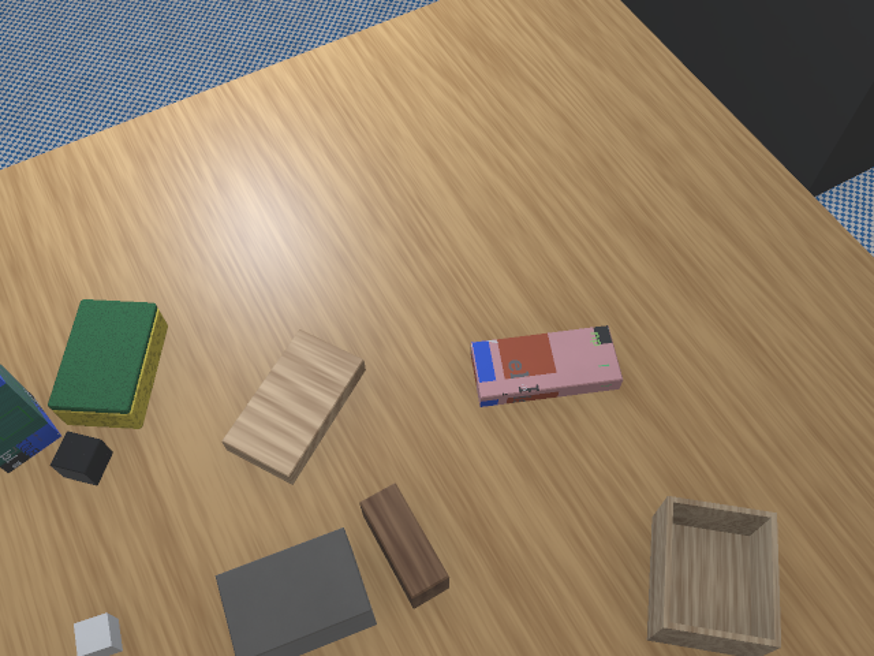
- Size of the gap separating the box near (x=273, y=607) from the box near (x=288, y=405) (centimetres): 5.5
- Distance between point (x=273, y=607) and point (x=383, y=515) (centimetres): 8.7
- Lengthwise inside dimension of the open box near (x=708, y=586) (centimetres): 7.4
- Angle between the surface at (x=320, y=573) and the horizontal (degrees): 0
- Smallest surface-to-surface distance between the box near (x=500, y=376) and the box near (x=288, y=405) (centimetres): 8.0
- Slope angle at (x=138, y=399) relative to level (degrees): 89
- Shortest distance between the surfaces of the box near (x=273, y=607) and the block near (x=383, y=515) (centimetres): 1.6
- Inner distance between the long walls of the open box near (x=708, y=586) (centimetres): 6.1
